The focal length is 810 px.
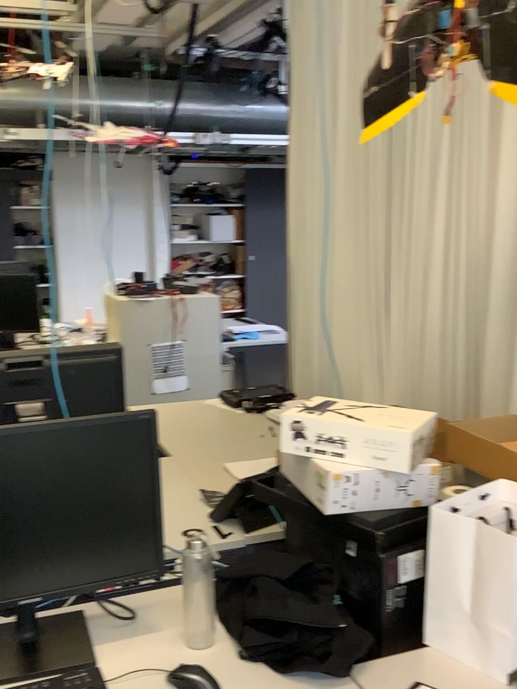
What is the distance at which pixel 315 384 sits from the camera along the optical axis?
393 cm

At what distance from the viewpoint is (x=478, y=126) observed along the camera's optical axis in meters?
2.64

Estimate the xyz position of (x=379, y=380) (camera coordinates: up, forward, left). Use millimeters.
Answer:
(-152, 3393, -510)

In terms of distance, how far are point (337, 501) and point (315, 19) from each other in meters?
2.67

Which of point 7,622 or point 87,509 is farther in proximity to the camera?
point 7,622

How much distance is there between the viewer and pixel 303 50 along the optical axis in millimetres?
3812

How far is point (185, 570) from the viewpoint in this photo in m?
2.04

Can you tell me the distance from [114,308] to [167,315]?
0.31 meters

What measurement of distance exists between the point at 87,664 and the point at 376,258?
220cm

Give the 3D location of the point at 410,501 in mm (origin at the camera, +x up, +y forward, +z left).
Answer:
(-340, 1730, -327)

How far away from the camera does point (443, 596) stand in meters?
1.60

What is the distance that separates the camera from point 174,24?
4852 mm

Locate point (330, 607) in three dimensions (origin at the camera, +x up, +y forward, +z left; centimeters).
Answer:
(-53, 161, -15)

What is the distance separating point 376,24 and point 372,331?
1.22 metres

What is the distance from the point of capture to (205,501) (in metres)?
2.52

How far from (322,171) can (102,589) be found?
2524mm

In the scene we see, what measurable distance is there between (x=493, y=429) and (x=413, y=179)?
1.30m

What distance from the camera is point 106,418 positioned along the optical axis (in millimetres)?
1713

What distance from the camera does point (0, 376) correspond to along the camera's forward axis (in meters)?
2.19
